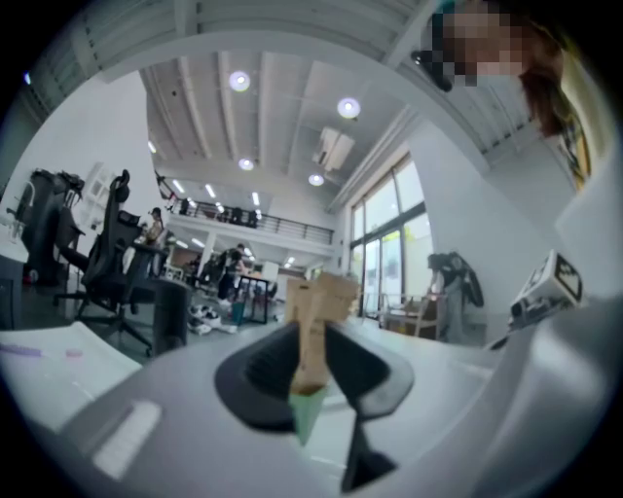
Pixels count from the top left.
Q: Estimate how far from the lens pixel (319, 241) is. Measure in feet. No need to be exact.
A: 22
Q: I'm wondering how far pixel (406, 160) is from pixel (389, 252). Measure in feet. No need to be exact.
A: 8
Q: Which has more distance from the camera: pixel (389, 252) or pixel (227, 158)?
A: pixel (227, 158)
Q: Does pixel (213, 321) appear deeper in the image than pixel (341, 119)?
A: no
